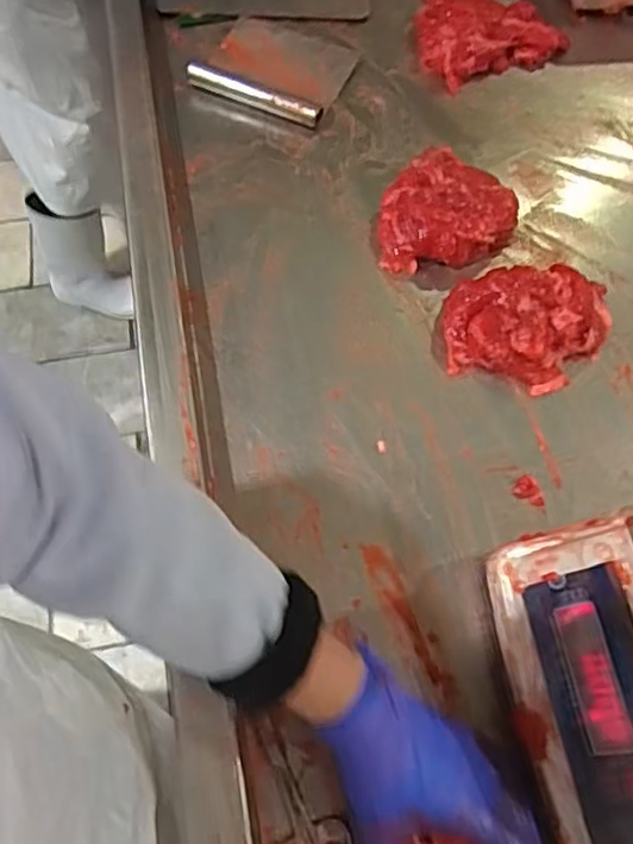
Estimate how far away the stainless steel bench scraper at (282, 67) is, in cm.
81.8
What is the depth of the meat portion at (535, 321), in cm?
64.7
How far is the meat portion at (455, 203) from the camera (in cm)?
70.0
